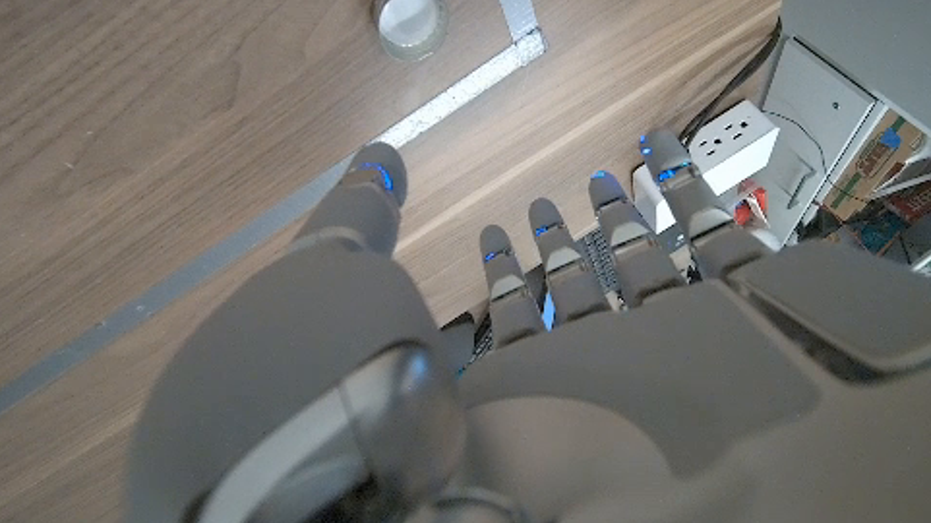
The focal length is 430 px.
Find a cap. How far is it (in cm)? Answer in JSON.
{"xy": [405, 16], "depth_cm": 22.7}
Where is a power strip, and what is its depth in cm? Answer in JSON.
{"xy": [732, 142], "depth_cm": 42.6}
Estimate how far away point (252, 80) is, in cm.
22.1
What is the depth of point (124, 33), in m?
0.184
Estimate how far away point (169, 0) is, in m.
0.183
